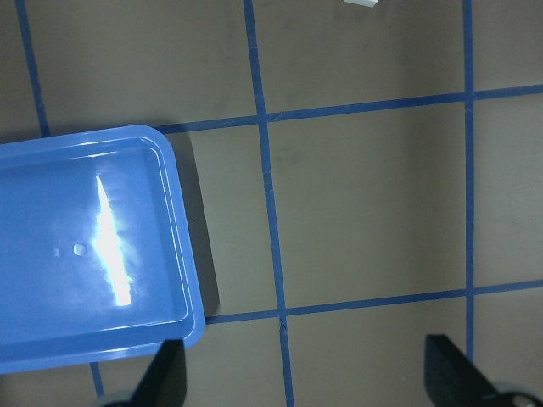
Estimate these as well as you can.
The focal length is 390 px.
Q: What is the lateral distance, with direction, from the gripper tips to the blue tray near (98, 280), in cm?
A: left by 22.5 cm
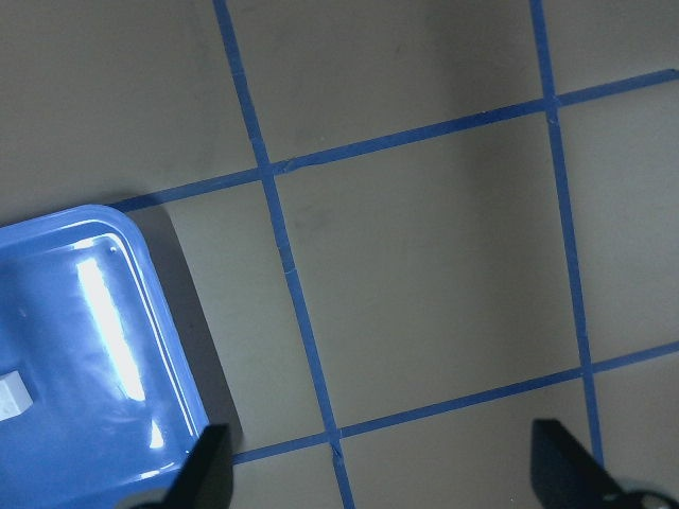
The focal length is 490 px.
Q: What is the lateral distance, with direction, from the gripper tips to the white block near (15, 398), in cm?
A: left by 27.5 cm
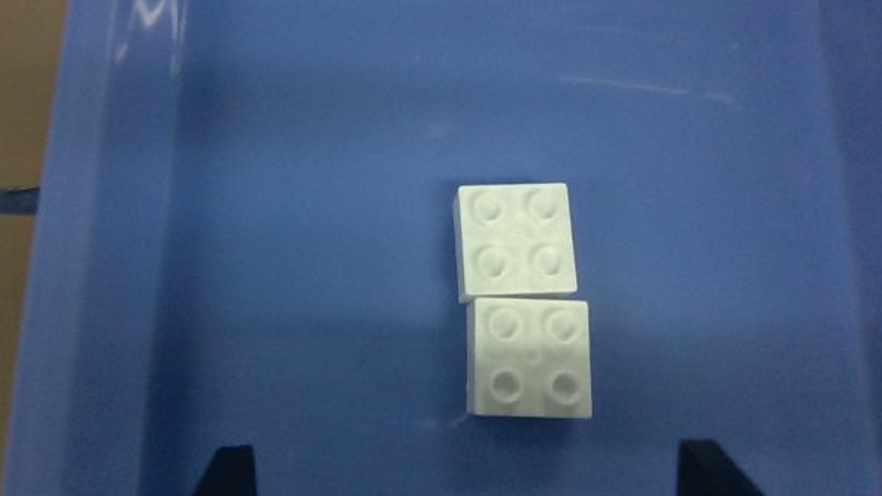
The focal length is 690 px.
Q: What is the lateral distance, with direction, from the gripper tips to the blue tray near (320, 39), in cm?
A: left by 4.6 cm
